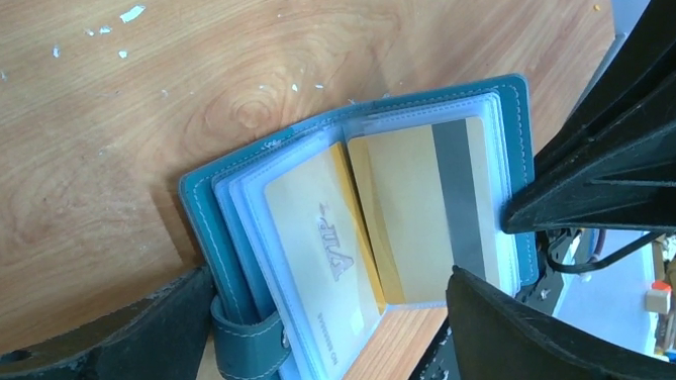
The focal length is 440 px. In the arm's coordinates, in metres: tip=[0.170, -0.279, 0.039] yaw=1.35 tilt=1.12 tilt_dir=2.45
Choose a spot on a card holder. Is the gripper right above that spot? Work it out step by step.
Card holder: pixel (248, 325)
Where the gripper would land: (302, 273)
Gap right in the image ≈ -0.023 m
Gap up in the image ≈ -0.017 m
Image right, in the arm's axes = (cos(yaw), sin(yaw)) = (cos(1.35), sin(1.35)) = (0.219, 0.976)
Image up, in the arm's axes = (-sin(yaw), cos(yaw)) = (-0.976, 0.219)
Move = gap right × image right + gap up × image up = -0.023 × (0.219, 0.976) + (-0.017) × (-0.976, 0.219) = (0.012, -0.026) m
New position = tip + move = (0.170, -0.279) + (0.012, -0.026) = (0.182, -0.305) m
Length of the move = √(0.012² + (-0.026)²) = 0.029 m
Lined up (within 0.02 m)? 0.029 ≥ 0.02, so no
